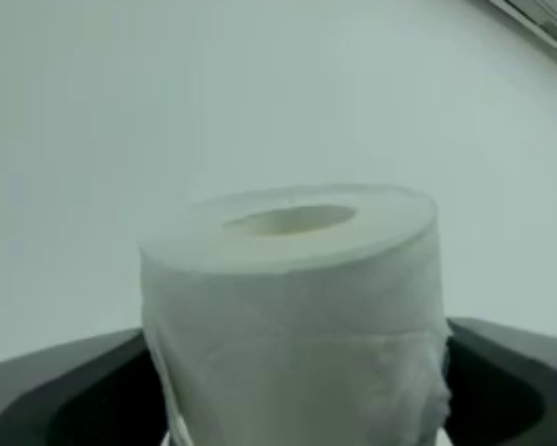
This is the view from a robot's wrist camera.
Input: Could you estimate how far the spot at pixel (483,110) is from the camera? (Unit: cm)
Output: approx. 79.2 centimeters
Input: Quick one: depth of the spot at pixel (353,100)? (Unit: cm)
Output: approx. 57.8 centimeters
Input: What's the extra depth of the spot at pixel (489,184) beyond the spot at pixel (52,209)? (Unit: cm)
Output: approx. 35.1 centimeters
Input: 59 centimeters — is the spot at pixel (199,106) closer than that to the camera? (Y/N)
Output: Y
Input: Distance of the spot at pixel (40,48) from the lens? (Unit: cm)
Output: approx. 36.1 centimeters
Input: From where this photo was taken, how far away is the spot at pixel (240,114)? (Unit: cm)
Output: approx. 46.5 centimeters
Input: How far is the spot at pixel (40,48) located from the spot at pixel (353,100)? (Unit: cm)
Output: approx. 56.2 centimeters
